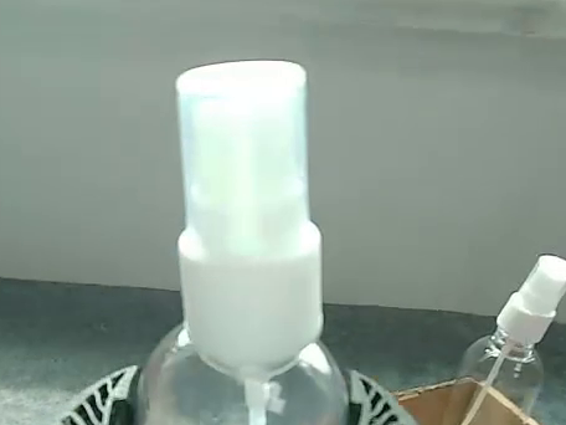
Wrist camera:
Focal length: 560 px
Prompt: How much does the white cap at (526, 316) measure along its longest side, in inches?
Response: 1.9 inches

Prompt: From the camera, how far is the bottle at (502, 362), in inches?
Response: 12.0 inches

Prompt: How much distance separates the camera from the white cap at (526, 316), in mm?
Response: 287 millimetres

